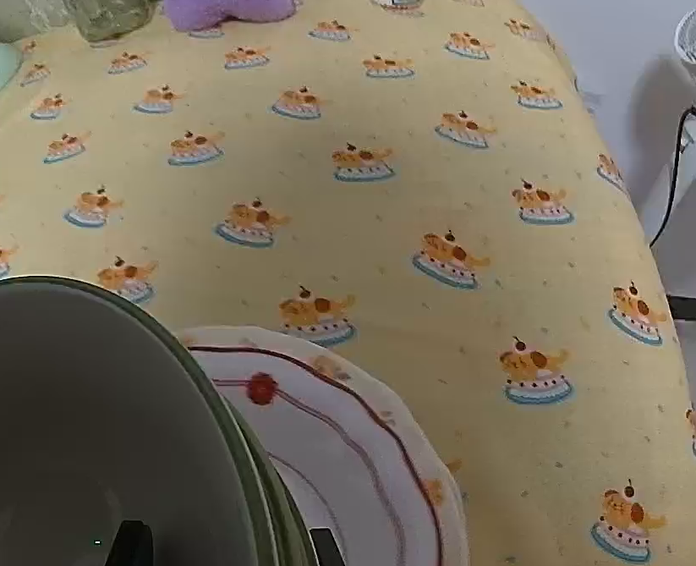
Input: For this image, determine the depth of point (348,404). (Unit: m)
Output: The camera sees point (348,404) at a depth of 0.188 m.
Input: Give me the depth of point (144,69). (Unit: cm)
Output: From the viewpoint of this photo, point (144,69) is 41.7 cm away.
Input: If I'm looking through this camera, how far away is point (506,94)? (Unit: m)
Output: The camera sees point (506,94) at a depth of 0.375 m.
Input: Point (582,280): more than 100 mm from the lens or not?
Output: yes
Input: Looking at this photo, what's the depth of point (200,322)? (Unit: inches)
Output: The distance between the lens and point (200,322) is 10.5 in.
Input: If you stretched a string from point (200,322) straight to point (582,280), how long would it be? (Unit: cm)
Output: The distance of point (200,322) from point (582,280) is about 21.6 cm.
